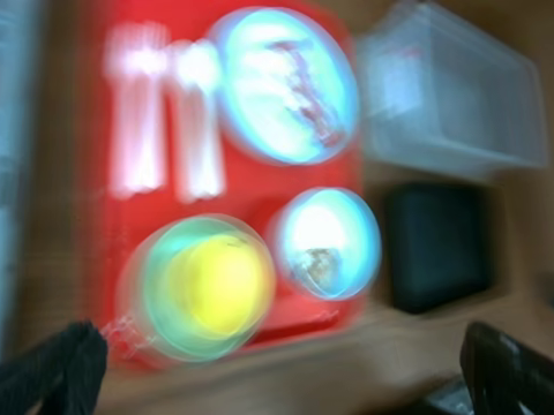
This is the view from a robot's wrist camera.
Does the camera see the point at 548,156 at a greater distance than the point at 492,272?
Yes
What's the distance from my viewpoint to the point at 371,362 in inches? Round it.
18 in
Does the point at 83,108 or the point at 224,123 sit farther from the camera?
The point at 224,123
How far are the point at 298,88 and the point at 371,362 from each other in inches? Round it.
14 in
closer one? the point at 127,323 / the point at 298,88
The point at 127,323
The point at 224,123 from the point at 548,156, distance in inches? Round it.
32 in
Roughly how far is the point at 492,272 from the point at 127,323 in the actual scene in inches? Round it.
23 in
